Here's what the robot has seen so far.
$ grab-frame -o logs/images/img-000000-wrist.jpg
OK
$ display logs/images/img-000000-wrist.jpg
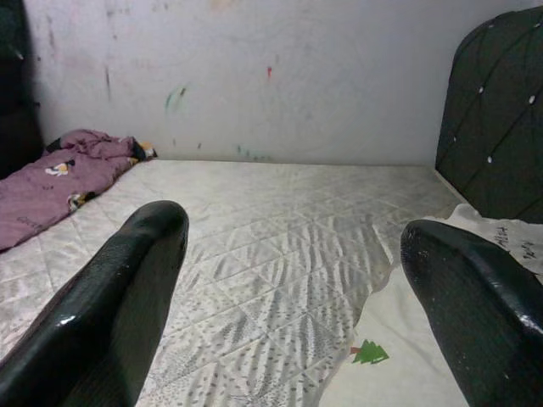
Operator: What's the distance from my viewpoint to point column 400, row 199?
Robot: 113.3 centimetres
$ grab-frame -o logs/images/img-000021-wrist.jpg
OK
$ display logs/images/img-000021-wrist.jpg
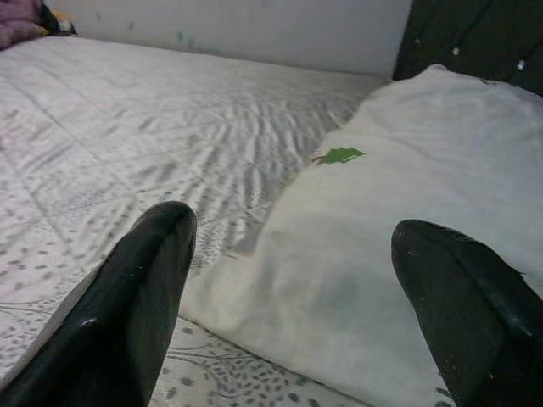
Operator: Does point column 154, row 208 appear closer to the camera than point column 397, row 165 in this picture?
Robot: yes
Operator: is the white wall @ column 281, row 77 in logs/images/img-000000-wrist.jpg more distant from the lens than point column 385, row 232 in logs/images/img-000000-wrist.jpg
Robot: yes
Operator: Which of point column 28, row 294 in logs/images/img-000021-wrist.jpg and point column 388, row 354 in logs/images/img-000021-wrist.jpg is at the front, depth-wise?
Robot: point column 388, row 354 in logs/images/img-000021-wrist.jpg
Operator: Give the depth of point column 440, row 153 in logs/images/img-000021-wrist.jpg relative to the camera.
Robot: 30.6 centimetres
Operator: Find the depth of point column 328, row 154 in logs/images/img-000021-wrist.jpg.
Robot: 35.8 centimetres
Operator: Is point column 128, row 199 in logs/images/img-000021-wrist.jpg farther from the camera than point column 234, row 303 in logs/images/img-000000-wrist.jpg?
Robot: no
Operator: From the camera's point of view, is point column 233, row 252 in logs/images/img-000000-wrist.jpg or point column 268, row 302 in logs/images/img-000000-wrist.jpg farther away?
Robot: point column 233, row 252 in logs/images/img-000000-wrist.jpg
